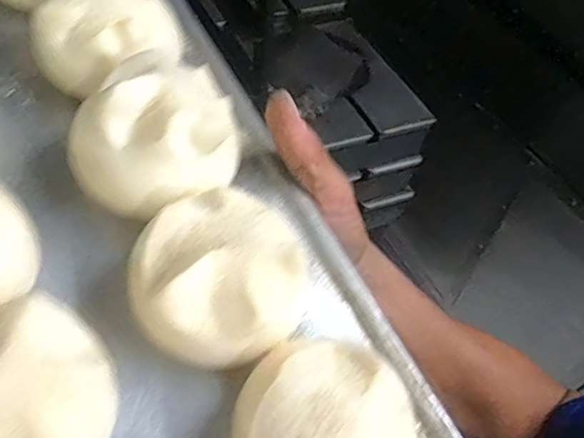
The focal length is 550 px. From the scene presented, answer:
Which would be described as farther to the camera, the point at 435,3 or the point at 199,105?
the point at 435,3

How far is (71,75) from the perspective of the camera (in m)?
0.252

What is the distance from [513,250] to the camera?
4.398 feet

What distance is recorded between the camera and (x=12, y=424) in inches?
6.12

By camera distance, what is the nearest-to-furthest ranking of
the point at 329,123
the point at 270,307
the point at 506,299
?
1. the point at 270,307
2. the point at 329,123
3. the point at 506,299

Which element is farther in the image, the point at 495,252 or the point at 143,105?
the point at 495,252

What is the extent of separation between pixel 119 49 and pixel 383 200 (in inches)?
37.85

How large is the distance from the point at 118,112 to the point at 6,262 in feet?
0.224

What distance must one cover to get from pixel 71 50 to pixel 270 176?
108 mm

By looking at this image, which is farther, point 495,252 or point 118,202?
point 495,252

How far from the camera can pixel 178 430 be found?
0.210 meters

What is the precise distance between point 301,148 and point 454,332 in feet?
0.597

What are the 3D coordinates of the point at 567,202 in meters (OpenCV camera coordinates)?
(0.558, -0.034, 1.114)

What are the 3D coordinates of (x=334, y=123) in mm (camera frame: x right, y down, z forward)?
(78, -175, 1011)

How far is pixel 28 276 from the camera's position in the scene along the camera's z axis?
0.204 metres

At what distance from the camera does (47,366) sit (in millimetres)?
167

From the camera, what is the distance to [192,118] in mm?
218

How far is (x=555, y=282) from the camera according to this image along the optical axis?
1.314 meters

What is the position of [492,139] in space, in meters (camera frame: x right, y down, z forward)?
(0.433, -0.172, 1.187)

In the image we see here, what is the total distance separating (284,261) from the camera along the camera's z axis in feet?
0.670

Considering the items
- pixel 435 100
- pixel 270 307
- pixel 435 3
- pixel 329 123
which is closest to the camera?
pixel 270 307

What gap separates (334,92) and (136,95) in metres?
0.845

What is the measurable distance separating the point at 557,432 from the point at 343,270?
0.214 meters
